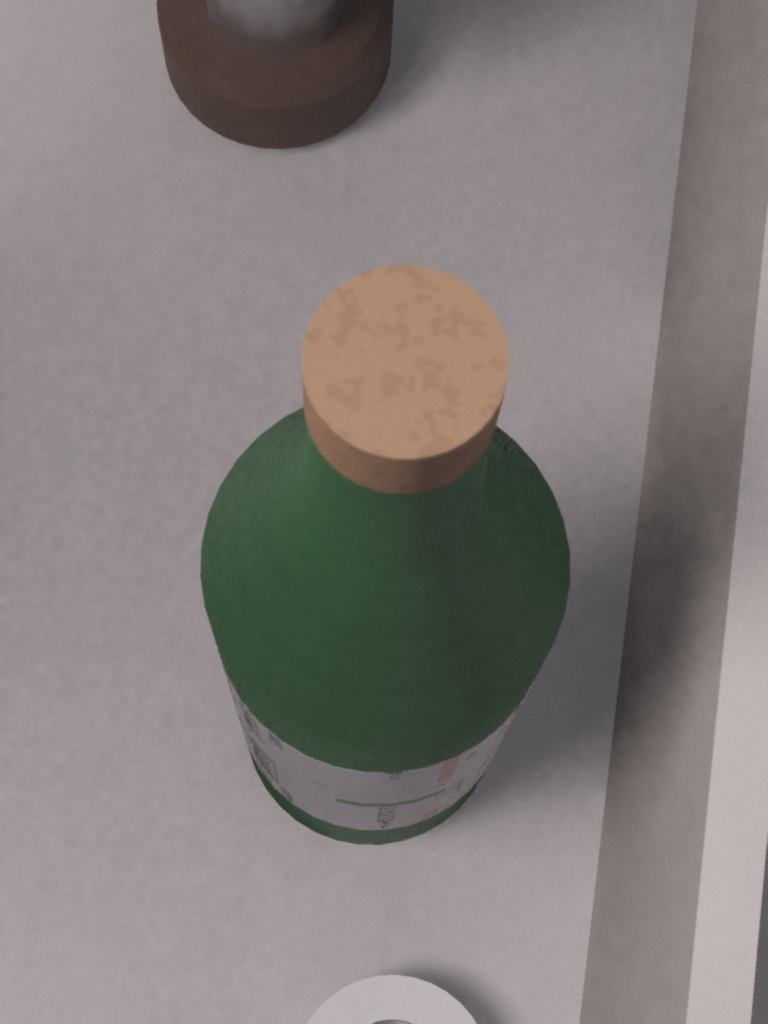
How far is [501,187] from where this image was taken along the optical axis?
1.971 ft

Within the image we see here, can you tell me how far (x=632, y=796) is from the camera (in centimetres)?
48.7

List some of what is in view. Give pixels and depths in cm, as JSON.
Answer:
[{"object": "bottle", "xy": [385, 564], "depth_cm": 31.1}]

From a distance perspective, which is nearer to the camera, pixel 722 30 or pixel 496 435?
pixel 496 435

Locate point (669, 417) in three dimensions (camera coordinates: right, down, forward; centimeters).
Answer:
(8.3, -2.8, 53.0)

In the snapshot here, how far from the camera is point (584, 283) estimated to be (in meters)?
0.592

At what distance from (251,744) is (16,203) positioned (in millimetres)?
222

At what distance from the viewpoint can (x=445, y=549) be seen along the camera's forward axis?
1.022 feet

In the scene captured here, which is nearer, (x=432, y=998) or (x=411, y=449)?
(x=411, y=449)

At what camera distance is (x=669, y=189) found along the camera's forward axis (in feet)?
1.975

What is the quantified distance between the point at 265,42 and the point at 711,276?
169 mm

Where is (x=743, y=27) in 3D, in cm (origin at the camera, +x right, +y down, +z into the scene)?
(9.9, -13.3, 49.8)

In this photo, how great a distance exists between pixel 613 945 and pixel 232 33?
299 millimetres

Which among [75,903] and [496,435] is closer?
[496,435]

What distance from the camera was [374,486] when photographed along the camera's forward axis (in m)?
0.271

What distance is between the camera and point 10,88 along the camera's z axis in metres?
0.607

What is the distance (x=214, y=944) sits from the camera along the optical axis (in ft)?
1.739

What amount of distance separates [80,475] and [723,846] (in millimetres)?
269
